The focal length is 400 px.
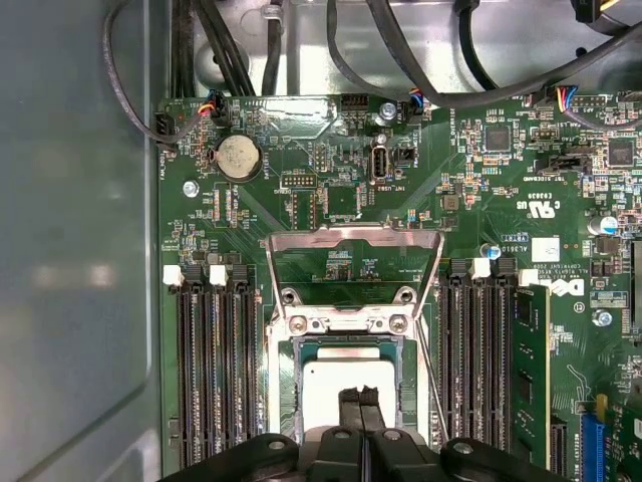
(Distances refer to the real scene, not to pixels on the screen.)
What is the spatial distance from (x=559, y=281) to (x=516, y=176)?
0.054 m

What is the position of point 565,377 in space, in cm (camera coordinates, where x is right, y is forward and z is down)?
(11.7, 18.7, 6.1)

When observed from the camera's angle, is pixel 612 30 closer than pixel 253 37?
Yes

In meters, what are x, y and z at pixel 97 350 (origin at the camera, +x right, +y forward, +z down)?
(-0.081, 0.144, 0.037)

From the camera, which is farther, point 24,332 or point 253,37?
point 253,37

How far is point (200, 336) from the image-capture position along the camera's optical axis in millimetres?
186

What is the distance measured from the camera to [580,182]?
18.6 cm

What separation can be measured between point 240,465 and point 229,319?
9.7 cm

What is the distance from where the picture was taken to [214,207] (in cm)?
19.0

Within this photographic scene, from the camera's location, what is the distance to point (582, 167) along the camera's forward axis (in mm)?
181

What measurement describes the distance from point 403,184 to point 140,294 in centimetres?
13.1

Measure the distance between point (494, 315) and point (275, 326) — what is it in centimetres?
10.2

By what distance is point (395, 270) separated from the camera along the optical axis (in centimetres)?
18.8

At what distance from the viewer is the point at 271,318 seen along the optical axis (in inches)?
7.37

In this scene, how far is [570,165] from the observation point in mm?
179

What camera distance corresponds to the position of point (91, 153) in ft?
0.470

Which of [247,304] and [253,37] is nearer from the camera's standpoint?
[247,304]
